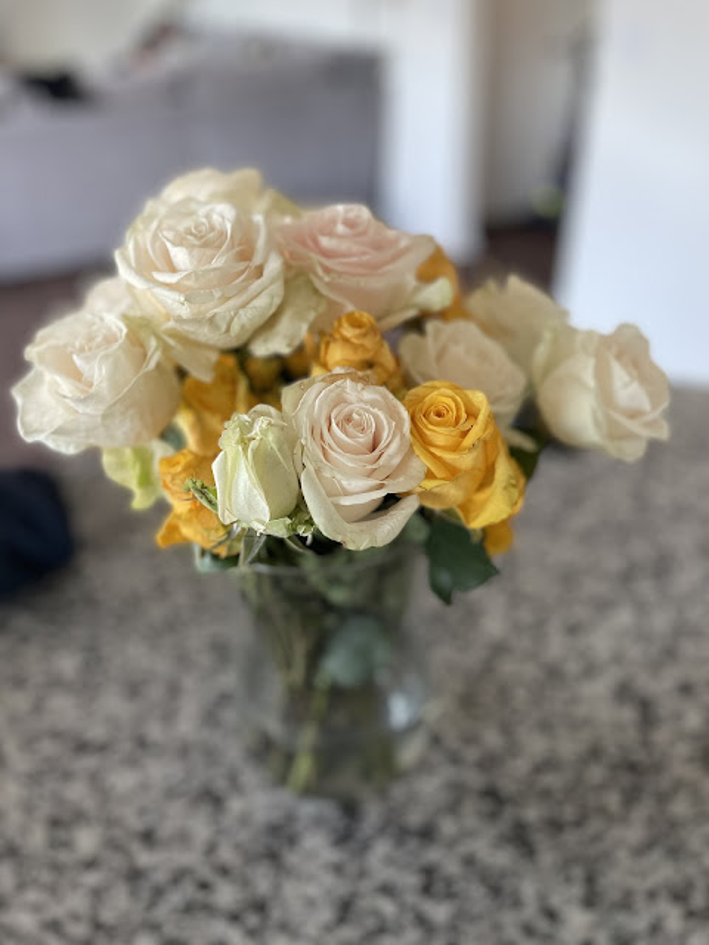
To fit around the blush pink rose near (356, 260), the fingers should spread 7 centimeters.
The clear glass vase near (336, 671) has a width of 10 centimeters.
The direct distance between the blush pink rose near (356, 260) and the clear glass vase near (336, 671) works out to 23 centimeters.
